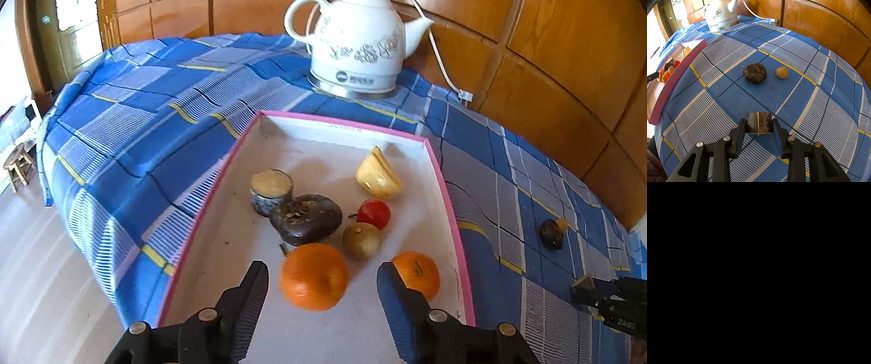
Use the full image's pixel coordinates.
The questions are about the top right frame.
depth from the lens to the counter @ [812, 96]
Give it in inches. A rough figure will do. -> 6 inches.
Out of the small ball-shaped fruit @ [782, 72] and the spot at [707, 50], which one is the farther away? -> The spot at [707, 50].
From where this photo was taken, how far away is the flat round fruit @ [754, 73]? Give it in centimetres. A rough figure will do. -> 16 centimetres.
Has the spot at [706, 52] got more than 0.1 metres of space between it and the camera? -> Yep.
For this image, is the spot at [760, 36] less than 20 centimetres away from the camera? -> Nope.
